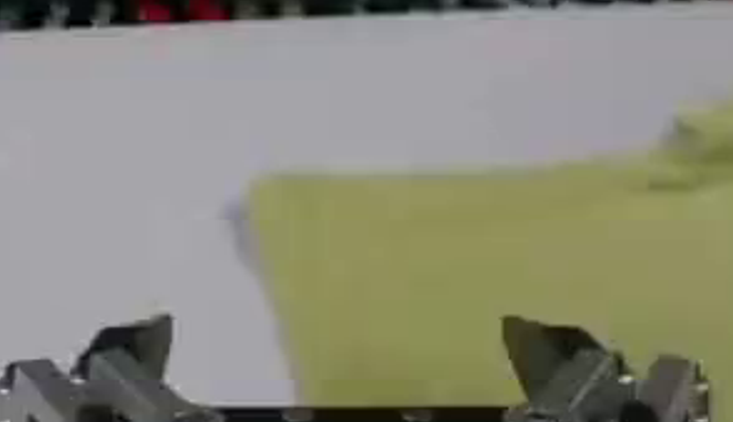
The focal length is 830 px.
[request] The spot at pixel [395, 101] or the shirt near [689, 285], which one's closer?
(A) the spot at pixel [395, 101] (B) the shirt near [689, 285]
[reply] B
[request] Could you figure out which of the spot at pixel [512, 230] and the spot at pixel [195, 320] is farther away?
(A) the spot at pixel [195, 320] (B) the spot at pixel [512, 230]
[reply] B
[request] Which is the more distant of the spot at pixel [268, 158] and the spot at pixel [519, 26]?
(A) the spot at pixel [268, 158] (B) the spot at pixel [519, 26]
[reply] B
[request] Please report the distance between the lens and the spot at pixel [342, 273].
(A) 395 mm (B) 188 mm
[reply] A
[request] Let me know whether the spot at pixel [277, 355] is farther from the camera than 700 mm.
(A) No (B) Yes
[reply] A
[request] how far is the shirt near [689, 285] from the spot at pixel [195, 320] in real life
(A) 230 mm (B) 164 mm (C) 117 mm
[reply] A
